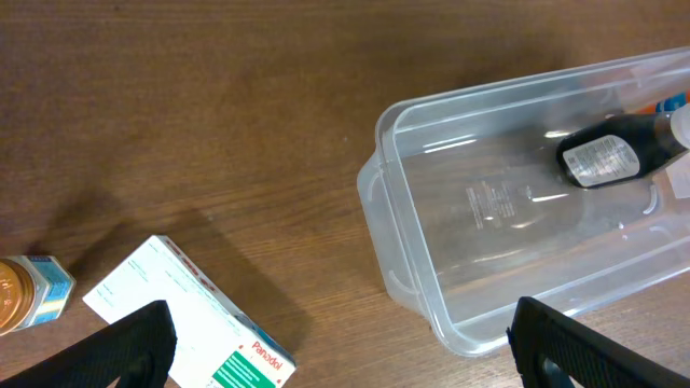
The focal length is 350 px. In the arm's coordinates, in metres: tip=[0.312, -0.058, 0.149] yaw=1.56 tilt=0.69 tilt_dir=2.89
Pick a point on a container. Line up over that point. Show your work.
Container: pixel (37, 285)
Going straight down, the gripper lands at: (300, 288)
Error right in the picture ≈ -0.142 m
Error up in the picture ≈ 0.002 m
Picture right, in the arm's axes = (cos(yaw), sin(yaw)) = (cos(1.56), sin(1.56)) = (0.011, 1.000)
Picture up, in the arm's axes = (-sin(yaw), cos(yaw)) = (-1.000, 0.011)
Move = error right · picture right + error up · picture up = -0.142 · (0.011, 1.000) + 0.002 · (-1.000, 0.011) = (-0.004, -0.142) m
New position = tip + move = (0.312, -0.058) + (-0.004, -0.142) = (0.308, -0.200) m
Distance to move = √((-0.004)² + (-0.142)²) = 0.142 m
Lined up already (within 0.02 m)? 0.142 ≥ 0.02, so no
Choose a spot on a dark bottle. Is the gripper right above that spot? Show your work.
Dark bottle: pixel (619, 150)
Going straight down, the gripper lands at: (300, 288)
Error right in the picture ≈ 0.223 m
Error up in the picture ≈ 0.101 m
Picture right, in the arm's axes = (cos(yaw), sin(yaw)) = (cos(1.56), sin(1.56)) = (0.011, 1.000)
Picture up, in the arm's axes = (-sin(yaw), cos(yaw)) = (-1.000, 0.011)
Move = error right · picture right + error up · picture up = 0.223 · (0.011, 1.000) + 0.101 · (-1.000, 0.011) = (-0.099, 0.224) m
New position = tip + move = (0.312, -0.058) + (-0.099, 0.224) = (0.213, 0.166) m
Distance to move = √((-0.099)² + 0.224²) = 0.245 m
Lined up (within 0.02 m)? 0.245 ≥ 0.02, so no
